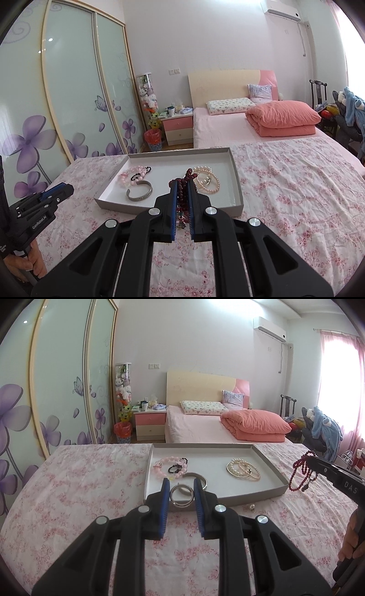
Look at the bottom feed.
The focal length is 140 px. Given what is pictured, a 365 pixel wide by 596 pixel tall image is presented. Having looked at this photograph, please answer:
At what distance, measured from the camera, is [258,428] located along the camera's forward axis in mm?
1186

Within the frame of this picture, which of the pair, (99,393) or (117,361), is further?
(117,361)

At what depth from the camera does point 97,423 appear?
1504 millimetres

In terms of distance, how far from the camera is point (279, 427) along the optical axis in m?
1.205

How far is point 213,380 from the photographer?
6.834ft

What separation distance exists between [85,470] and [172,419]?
140.7 cm

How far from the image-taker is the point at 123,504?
241mm

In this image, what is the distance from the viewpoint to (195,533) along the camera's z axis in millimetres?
201

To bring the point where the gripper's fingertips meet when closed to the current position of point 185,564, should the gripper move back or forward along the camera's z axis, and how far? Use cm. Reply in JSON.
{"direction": "forward", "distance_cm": 2.1}

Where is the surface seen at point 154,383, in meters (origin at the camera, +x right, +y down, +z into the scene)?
(-0.431, -1.024, 2.030)

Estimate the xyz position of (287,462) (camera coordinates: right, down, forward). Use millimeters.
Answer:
(386, 52, 403)

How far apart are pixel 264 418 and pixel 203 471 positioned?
1236mm

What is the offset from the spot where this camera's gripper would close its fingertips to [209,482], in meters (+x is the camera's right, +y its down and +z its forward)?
(0.065, 0.043, 0.185)

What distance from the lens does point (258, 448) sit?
1.606ft

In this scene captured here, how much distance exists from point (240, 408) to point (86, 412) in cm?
219.4

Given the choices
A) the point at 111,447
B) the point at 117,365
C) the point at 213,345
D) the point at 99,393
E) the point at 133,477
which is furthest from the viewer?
the point at 213,345

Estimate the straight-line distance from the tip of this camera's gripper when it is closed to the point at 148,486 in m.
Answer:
0.175

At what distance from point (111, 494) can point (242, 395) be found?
249.6 cm

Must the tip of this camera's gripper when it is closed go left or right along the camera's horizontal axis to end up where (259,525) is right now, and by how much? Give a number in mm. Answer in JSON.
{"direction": "right", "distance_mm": 42}

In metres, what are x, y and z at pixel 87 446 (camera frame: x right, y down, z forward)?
(-0.338, -0.003, 0.418)

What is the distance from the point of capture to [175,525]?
21.5cm

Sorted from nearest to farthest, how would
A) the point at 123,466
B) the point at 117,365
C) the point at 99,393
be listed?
the point at 123,466 → the point at 99,393 → the point at 117,365

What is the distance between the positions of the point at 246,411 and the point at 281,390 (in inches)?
82.19

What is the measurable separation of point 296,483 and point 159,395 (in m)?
2.184

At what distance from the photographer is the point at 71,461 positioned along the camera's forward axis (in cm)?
33.5

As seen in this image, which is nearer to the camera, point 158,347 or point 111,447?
point 111,447

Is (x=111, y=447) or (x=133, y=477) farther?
(x=111, y=447)
